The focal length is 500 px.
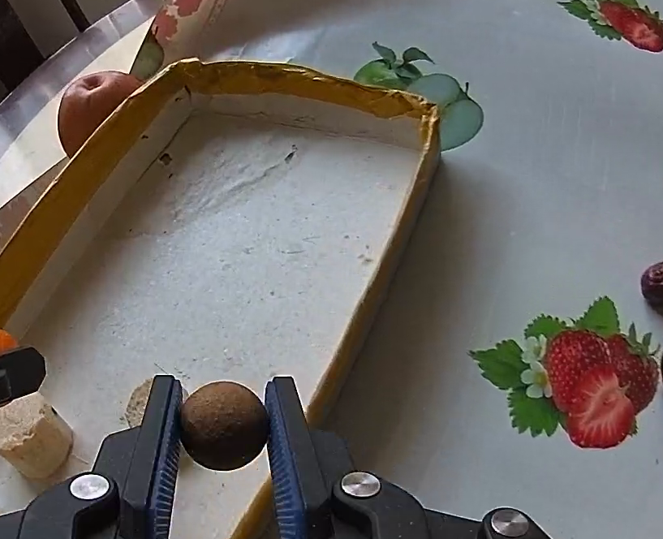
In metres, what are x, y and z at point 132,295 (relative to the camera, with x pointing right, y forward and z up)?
(-0.109, 0.261, -0.015)

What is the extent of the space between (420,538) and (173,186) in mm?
278

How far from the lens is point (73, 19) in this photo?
3.176ft

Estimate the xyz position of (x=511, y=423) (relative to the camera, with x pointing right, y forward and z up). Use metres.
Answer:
(0.080, 0.200, -0.065)

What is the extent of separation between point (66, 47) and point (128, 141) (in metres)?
0.418

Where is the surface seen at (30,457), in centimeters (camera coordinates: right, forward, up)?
(-13.5, 18.9, -9.0)

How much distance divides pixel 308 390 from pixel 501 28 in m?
0.272

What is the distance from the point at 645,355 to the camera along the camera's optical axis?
20.4 cm

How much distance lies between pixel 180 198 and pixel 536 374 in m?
0.225

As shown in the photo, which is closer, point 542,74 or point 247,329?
point 247,329

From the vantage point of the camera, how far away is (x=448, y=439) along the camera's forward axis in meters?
0.200

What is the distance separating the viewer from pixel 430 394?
0.213 meters

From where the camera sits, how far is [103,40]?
0.546 meters

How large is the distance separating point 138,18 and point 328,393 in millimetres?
588

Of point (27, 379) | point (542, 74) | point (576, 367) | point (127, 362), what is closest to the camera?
point (27, 379)

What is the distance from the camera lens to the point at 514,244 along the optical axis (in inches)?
9.75

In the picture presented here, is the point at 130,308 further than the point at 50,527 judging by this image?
Yes

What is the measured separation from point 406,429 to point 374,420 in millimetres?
15

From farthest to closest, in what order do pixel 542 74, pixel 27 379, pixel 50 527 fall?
pixel 542 74 → pixel 27 379 → pixel 50 527

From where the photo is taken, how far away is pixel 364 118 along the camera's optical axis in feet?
0.951

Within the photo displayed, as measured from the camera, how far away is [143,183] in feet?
1.009

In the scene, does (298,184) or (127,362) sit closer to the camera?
(127,362)

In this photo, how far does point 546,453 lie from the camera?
0.189 meters
